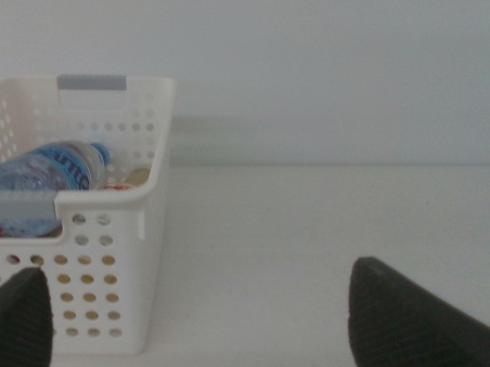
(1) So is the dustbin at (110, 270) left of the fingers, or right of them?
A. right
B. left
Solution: B. left
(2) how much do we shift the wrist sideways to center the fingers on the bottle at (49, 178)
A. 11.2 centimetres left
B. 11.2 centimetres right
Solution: A. 11.2 centimetres left
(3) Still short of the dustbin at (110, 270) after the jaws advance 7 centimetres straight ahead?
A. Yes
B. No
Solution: A. Yes
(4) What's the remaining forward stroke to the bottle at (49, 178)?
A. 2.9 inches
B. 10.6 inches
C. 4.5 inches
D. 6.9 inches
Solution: B. 10.6 inches
